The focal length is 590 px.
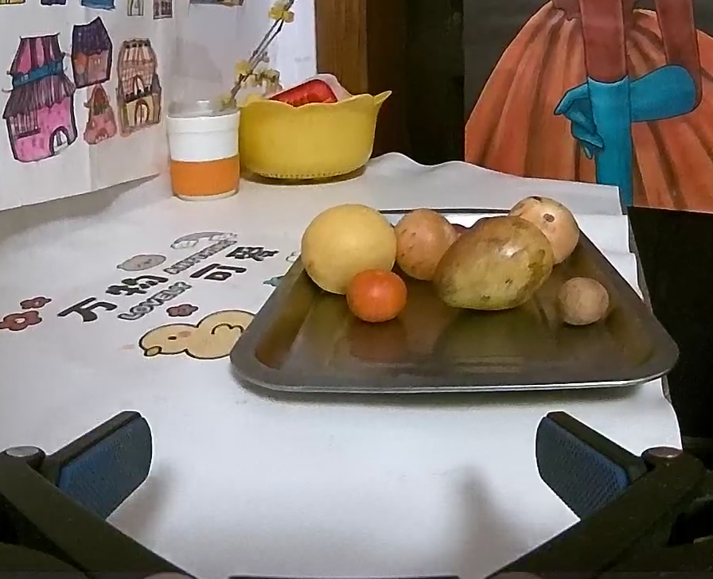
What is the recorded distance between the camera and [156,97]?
0.61 meters

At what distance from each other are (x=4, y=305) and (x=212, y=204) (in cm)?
30.3

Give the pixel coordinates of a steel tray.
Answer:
(337,363)

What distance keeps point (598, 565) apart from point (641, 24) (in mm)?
1016

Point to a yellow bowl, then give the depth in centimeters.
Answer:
[313, 132], 65.5 centimeters

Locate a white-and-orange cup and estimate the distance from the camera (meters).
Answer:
(203,156), 0.616 meters

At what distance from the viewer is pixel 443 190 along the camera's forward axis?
659 mm

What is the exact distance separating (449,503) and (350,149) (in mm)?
559

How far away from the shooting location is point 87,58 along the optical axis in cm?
48.9

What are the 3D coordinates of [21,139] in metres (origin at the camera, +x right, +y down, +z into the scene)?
(-0.289, -0.129, 0.446)

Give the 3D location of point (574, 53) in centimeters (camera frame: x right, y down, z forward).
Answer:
(36.7, -39.2, 89.7)

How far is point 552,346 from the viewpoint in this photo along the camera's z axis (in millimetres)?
289

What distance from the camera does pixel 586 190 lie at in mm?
666

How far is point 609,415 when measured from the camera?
23.1cm

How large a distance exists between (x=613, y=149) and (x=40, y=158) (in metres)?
0.86

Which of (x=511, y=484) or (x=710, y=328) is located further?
(x=710, y=328)

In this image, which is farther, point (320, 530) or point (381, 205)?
point (381, 205)

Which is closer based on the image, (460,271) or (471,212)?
(460,271)

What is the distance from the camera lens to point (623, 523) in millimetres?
67

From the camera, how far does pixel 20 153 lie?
0.45m
